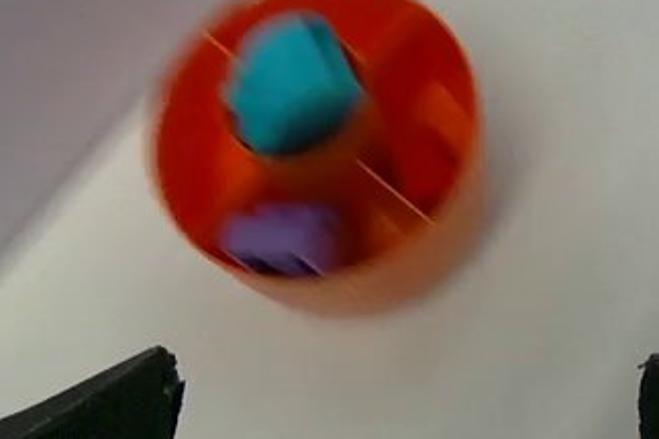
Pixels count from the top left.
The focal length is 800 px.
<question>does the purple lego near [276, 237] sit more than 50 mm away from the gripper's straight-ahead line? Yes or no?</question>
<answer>Yes.</answer>
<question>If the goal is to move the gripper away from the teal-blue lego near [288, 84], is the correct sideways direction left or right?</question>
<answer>Right.</answer>
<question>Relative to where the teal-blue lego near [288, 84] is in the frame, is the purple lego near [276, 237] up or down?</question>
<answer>Down.</answer>
